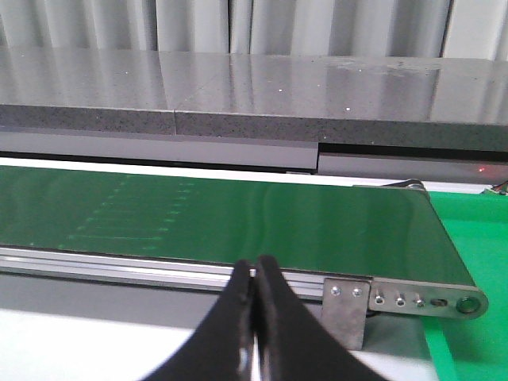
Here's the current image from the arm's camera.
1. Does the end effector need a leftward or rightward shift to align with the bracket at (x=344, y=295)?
Right
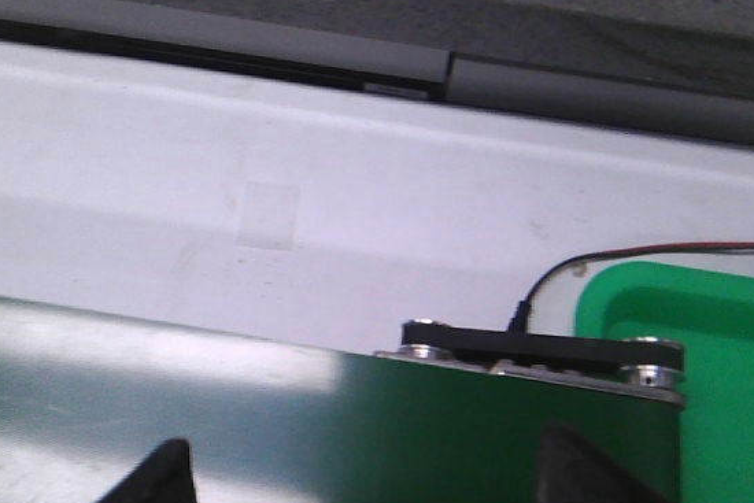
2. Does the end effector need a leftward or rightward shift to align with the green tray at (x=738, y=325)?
Right
